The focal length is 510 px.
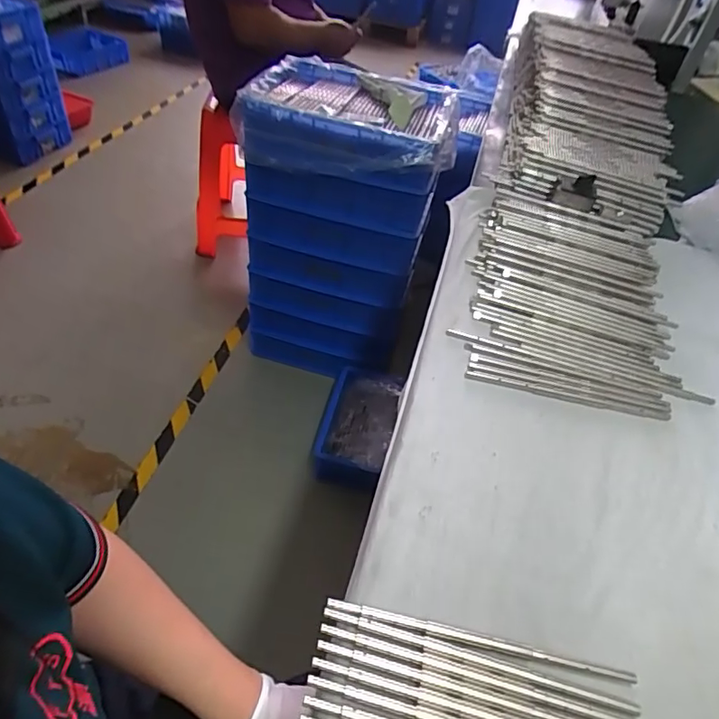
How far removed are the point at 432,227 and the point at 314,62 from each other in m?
0.585

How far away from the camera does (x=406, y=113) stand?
1127 millimetres

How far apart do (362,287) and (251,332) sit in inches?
16.20

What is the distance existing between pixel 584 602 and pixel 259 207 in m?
1.019

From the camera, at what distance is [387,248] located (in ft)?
3.766

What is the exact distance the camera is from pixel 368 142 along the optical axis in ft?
3.280

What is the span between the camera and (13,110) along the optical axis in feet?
6.261

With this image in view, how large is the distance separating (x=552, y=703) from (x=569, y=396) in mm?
286

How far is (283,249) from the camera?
1212 millimetres

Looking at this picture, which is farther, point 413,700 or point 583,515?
point 583,515

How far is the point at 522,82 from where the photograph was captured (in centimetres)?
108.9

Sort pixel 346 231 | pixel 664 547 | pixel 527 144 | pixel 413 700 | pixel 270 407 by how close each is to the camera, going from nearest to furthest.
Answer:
pixel 413 700 → pixel 664 547 → pixel 527 144 → pixel 346 231 → pixel 270 407

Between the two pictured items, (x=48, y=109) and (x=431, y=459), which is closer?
(x=431, y=459)

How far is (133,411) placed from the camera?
1523 mm

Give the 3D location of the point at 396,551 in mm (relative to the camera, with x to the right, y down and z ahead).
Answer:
(28, 144, 387)

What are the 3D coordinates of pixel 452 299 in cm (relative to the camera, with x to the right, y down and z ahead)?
(11.1, -7.2, 61.7)

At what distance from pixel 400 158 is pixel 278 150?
0.257 metres

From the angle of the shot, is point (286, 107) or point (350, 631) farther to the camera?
point (286, 107)

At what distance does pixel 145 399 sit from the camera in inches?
60.82

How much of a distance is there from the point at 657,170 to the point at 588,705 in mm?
755

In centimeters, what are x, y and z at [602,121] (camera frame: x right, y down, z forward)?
(40.0, -39.3, 84.9)

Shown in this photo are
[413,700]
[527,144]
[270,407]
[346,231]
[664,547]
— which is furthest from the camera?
[270,407]

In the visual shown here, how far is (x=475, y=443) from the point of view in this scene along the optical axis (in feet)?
1.547
